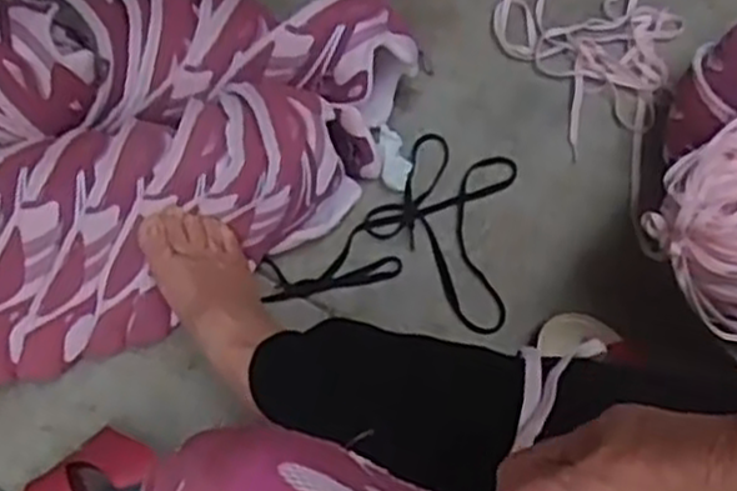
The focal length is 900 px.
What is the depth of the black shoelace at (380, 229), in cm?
89.2
